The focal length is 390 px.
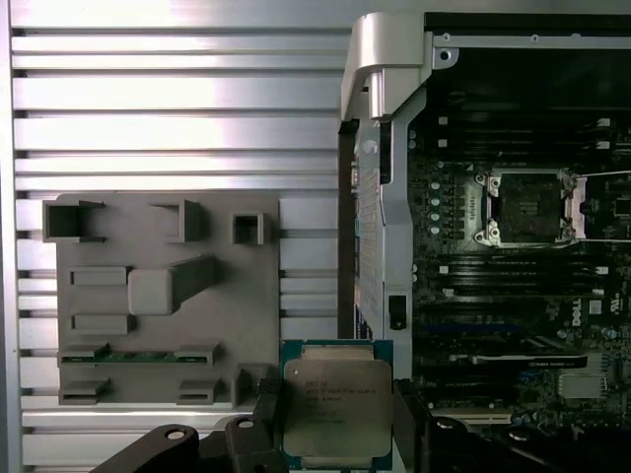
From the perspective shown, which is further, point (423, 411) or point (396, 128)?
point (396, 128)

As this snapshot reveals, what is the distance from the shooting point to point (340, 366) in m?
0.152

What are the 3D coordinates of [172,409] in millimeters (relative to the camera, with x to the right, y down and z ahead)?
(-143, 170, 391)

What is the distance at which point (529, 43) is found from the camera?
217mm

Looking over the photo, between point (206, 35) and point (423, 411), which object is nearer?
point (423, 411)

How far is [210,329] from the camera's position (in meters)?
0.385

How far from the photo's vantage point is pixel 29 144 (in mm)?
385

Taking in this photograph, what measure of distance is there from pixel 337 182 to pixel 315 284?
103 mm

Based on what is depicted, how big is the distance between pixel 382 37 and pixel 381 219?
0.101m

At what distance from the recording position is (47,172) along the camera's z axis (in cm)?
38.7

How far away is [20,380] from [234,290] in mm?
239

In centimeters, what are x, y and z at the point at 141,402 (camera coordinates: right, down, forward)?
(-17.1, 16.1, 38.6)

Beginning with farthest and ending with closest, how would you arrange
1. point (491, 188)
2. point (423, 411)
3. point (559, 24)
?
point (491, 188) → point (559, 24) → point (423, 411)

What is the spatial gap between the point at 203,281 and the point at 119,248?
0.334 ft

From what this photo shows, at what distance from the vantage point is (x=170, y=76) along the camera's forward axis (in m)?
0.383

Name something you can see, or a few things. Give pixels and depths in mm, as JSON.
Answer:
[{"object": "grey fixture plate", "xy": [158, 295], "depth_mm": 243}, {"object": "motherboard socket", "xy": [530, 205], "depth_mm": 367}, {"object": "cpu", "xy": [336, 410], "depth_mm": 151}]

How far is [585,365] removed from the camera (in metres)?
0.307

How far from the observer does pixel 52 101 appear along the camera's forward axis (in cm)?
38.4
